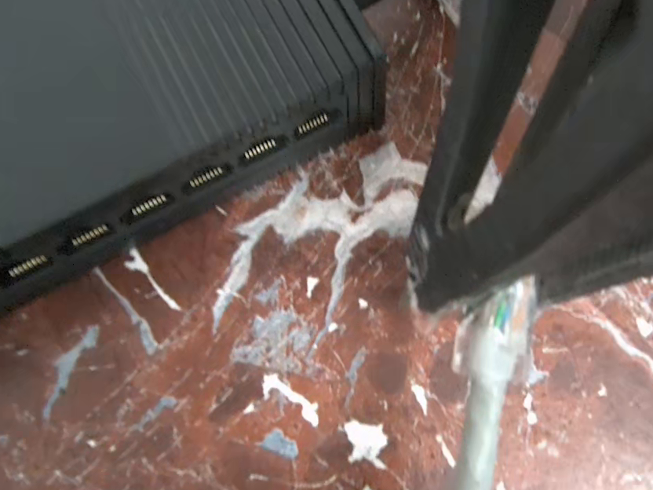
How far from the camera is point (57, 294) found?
0.453 feet

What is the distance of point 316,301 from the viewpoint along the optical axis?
0.134m

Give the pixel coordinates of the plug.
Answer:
[508, 305]

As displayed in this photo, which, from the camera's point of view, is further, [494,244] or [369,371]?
[369,371]

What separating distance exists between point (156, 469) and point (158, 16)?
0.096m

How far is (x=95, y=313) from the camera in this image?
0.136 meters

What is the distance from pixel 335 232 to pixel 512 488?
7.4 centimetres

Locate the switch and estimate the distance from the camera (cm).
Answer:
[7, 125], 12.2 cm

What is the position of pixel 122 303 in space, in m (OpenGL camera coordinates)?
(-0.049, -0.014, -0.137)

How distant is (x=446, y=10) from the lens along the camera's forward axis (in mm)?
155

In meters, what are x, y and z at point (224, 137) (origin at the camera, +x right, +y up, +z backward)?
(-0.021, 0.021, -0.119)

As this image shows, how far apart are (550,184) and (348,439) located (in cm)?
8.2

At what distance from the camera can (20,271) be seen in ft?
0.420

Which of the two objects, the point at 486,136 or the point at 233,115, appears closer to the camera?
the point at 486,136

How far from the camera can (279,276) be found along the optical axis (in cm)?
13.7

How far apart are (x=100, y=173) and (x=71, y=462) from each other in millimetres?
62

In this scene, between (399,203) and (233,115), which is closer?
(233,115)

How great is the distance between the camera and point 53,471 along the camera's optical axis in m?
0.126

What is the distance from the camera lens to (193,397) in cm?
12.9
